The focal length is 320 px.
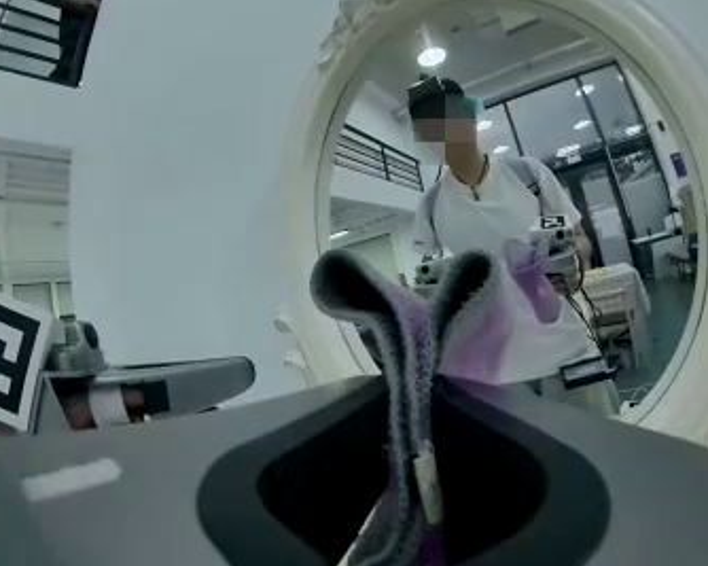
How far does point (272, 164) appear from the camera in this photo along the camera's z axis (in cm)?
46.7

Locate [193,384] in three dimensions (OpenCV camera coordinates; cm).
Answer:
(-10.1, 6.6, 20.0)

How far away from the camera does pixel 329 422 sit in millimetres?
82

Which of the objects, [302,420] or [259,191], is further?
[259,191]

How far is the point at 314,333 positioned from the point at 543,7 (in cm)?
49.3

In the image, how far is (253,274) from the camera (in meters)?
0.515

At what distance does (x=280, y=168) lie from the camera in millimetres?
443

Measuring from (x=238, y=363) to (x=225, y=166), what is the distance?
0.433 m

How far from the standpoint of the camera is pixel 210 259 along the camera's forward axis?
0.588m

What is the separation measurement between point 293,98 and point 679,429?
622 millimetres

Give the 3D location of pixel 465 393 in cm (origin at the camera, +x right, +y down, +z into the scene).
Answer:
(3.3, 3.5, 9.4)

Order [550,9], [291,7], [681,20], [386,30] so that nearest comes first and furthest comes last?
1. [681,20]
2. [550,9]
3. [386,30]
4. [291,7]

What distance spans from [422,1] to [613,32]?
231 millimetres

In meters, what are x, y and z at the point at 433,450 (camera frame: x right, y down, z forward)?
(0.024, 0.056, 0.101)

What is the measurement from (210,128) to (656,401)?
31.30 inches

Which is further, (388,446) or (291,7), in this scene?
(291,7)

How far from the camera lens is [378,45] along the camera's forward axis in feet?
1.166

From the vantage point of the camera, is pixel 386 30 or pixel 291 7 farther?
pixel 291 7

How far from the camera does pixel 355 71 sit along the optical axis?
37.7cm

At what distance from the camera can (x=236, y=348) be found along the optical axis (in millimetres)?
566

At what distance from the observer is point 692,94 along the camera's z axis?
0.496 ft

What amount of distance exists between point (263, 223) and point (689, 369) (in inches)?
22.09

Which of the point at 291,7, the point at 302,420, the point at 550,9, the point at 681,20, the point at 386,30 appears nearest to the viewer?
the point at 302,420
